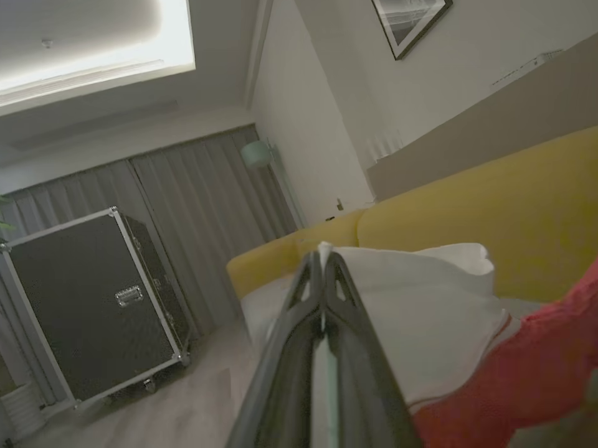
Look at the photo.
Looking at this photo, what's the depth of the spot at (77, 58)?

7.9ft

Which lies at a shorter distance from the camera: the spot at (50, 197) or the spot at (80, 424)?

the spot at (80, 424)

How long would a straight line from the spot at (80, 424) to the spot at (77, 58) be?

8.7ft

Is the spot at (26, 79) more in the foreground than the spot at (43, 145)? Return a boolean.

true

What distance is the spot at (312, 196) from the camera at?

9.2ft

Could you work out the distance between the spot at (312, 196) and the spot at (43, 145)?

8.7ft

